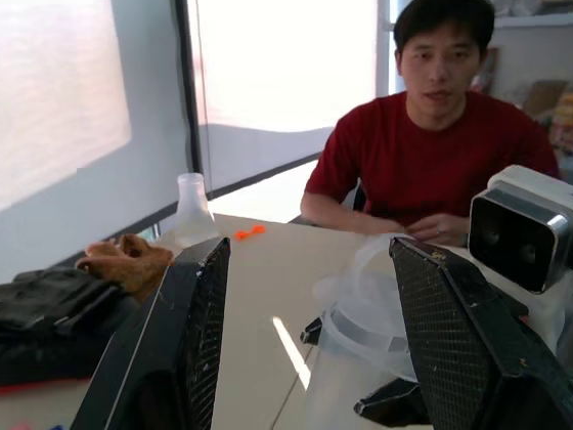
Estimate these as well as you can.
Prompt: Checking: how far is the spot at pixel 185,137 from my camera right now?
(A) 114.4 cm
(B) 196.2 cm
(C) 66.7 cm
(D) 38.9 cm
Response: A

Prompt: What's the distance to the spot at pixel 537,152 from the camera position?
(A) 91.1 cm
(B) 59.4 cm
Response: A

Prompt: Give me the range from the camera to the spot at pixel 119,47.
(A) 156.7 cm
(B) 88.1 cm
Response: B

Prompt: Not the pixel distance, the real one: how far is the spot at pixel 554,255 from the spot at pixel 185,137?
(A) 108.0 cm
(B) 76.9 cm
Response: A

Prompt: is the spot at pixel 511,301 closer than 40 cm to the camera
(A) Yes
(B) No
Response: A

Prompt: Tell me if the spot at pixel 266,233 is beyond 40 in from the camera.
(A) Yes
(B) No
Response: B

